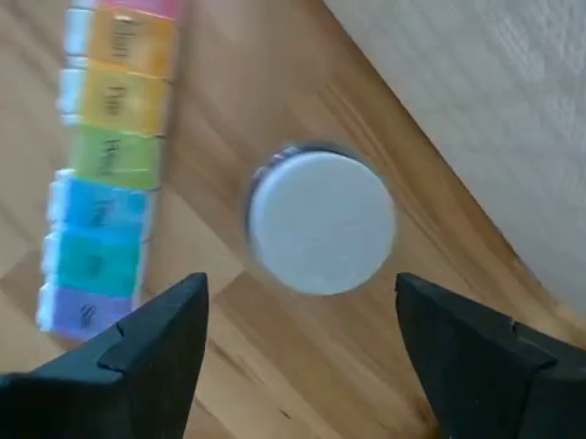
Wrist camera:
1. Please give distance of the small white-capped bottle at (319,222) from the spot at pixel (382,135). Reply in plain English.
They're about 13 centimeters apart.
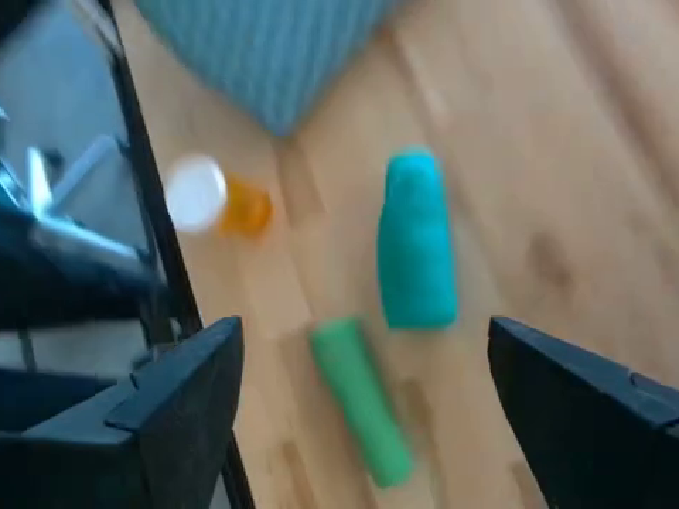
2. Please give distance of the small amber bottle at (215,201) from the spot at pixel (292,62). Reply in plain English.
They're about 11 centimeters apart.
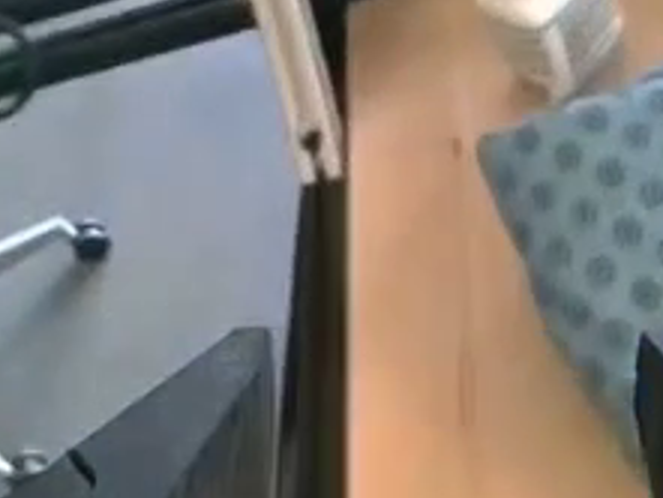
3. Please give distance of the spot at pixel (109,235) from the spot at pixel (454,40). Reply in plain English.
They're about 130 centimeters apart.
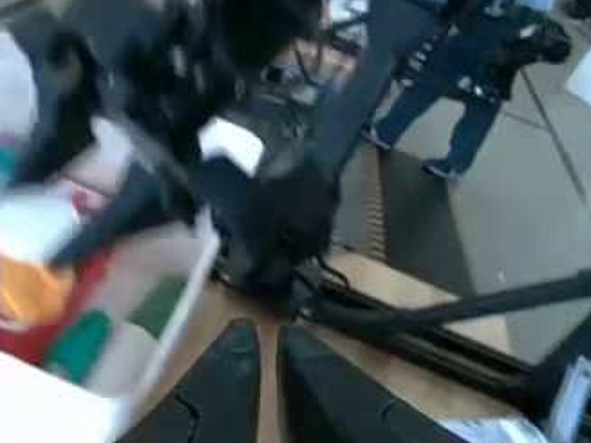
4. Please give distance of the spot at pixel (434,199) from the spot at pixel (65,67). Reply in plain English.
They're about 303 centimeters apart.
